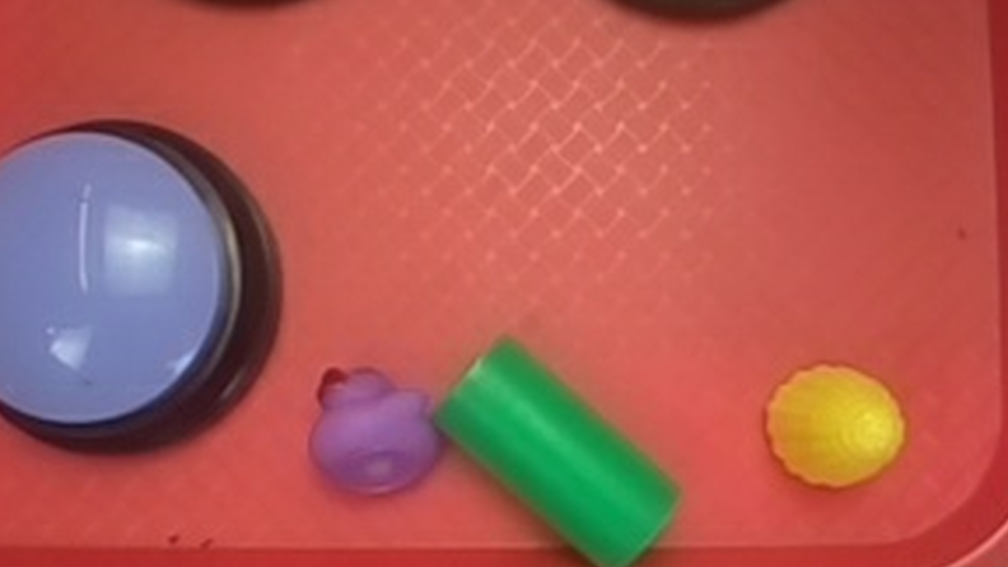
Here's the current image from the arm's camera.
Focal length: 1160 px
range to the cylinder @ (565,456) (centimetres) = 28
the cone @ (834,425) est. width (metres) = 0.03
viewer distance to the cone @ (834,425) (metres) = 0.29
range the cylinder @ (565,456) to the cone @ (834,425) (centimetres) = 7
